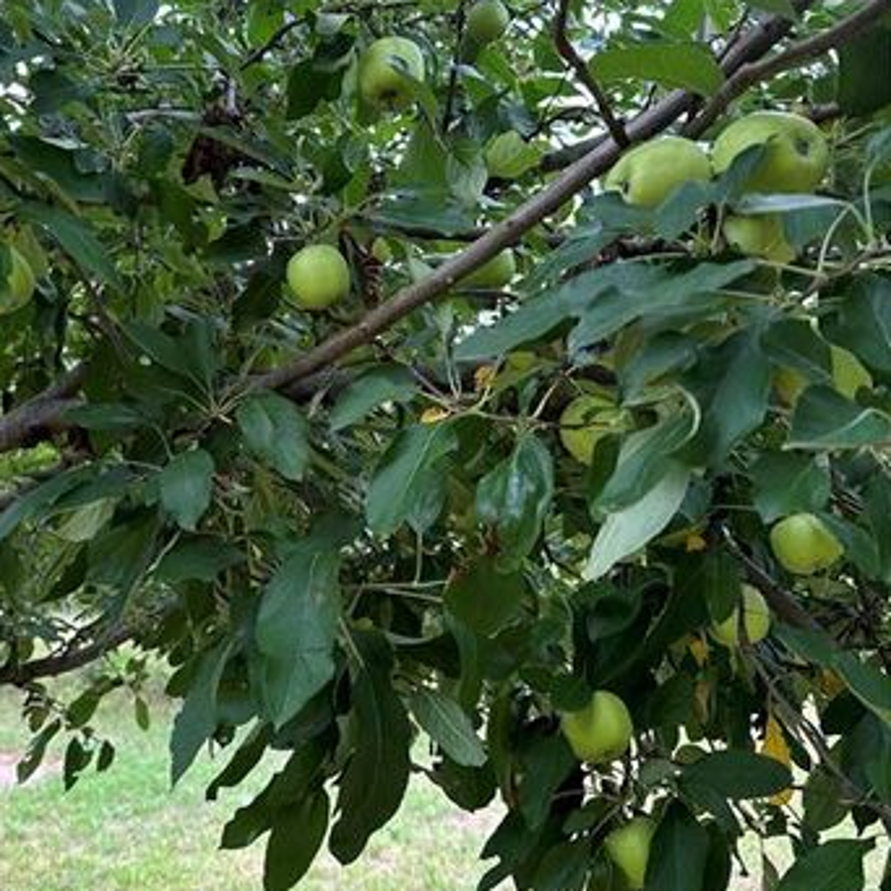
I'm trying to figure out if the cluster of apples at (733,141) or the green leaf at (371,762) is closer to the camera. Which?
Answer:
the cluster of apples
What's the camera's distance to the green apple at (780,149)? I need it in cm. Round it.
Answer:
105 cm
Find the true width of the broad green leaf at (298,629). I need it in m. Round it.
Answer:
0.05 m
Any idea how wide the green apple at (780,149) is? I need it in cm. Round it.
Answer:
6 cm
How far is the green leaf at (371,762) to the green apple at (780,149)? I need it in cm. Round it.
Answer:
44 cm
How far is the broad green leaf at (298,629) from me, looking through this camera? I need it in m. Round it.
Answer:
1.15 m
